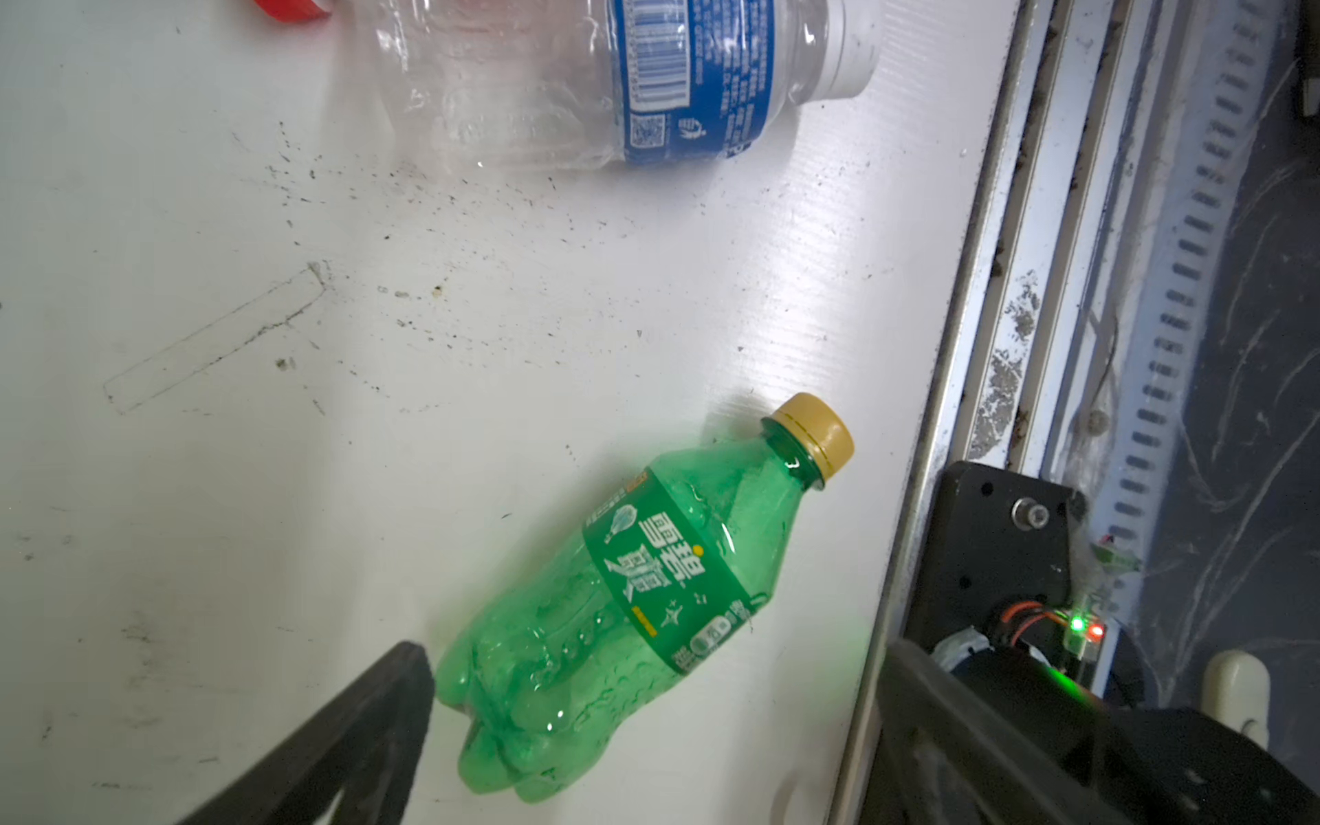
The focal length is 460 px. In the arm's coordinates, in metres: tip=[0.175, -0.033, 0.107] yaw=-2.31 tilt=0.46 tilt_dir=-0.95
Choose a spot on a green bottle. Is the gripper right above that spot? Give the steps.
Green bottle: pixel (662, 577)
Going straight down, the gripper lands at: (644, 592)
Gap right in the image ≈ 0.005 m
Gap up in the image ≈ 0.003 m
Image right, in the arm's axes = (cos(yaw), sin(yaw)) = (cos(-2.31), sin(-2.31)) = (-0.674, -0.739)
Image up, in the arm's axes = (-sin(yaw), cos(yaw)) = (0.739, -0.674)
Move = gap right * image right + gap up * image up = 0.005 * (-0.674, -0.739) + 0.003 * (0.739, -0.674) = (-0.001, -0.006) m
New position = tip + move = (0.175, -0.033) + (-0.001, -0.006) = (0.174, -0.039) m
Distance to move = sqrt((-0.001)^2 + (-0.006)^2) = 0.006 m
Lined up (within 0.02 m)? 0.006 < 0.02, so yes
